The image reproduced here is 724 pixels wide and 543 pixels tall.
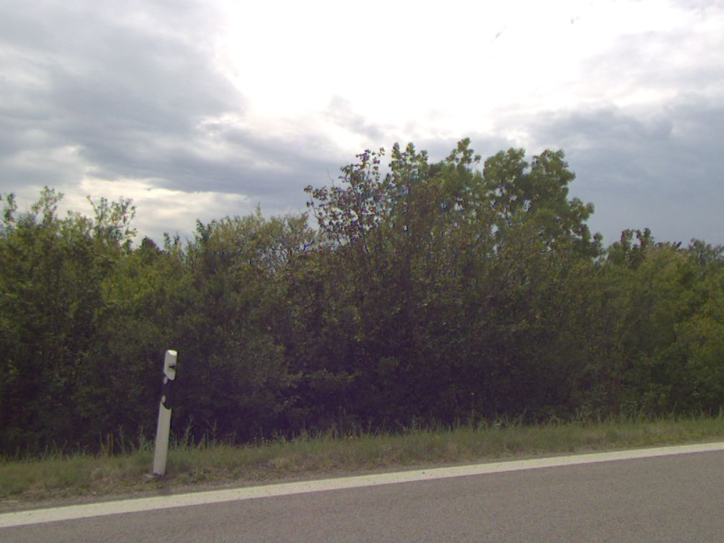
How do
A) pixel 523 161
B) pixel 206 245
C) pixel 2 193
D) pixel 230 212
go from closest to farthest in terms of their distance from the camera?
pixel 2 193 → pixel 206 245 → pixel 230 212 → pixel 523 161

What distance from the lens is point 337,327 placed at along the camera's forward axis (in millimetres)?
13273

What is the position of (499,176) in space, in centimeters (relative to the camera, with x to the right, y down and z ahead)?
(431, -286, 2384)

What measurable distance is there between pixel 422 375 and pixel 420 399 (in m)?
0.45

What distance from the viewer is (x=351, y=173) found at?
13.5m

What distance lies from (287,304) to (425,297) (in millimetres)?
2590

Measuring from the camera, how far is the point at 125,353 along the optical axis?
11.3 meters

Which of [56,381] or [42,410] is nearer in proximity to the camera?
[42,410]

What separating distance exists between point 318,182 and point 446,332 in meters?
3.64

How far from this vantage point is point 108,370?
12006mm

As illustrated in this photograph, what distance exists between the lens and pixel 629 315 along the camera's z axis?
1686 centimetres

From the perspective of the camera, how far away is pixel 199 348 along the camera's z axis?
10795 mm

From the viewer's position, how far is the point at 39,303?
39.8 feet

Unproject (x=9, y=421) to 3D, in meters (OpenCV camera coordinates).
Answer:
(-5.59, 2.28, 11.28)

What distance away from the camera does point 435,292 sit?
1309 centimetres

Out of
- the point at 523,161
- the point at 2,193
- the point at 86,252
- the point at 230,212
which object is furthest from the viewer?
the point at 523,161

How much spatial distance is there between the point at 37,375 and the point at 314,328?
15.6 feet

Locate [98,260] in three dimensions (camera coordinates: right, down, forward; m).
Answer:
(-4.45, -0.18, 12.16)

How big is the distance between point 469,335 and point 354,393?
2.42m

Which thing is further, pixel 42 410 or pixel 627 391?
pixel 627 391

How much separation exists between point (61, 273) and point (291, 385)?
14.0 feet

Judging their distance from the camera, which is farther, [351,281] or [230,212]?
[230,212]

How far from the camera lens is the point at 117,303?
1437 centimetres
